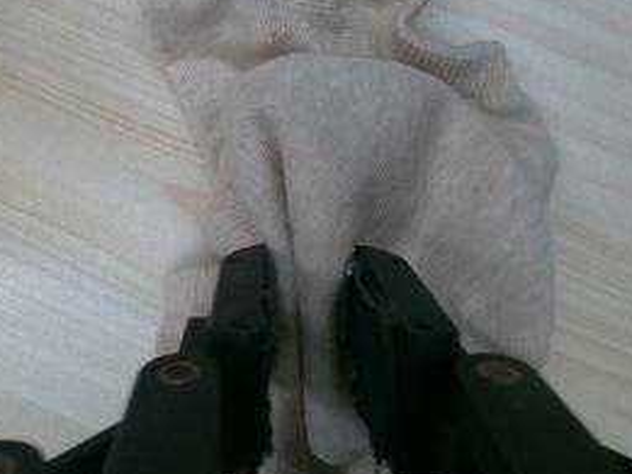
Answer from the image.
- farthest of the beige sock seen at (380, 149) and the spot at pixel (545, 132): spot at pixel (545, 132)
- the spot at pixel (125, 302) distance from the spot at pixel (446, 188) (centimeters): 8.5
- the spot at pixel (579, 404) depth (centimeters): 14.4
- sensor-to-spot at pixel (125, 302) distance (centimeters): 13.6
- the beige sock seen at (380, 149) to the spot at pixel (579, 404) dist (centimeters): 9.2
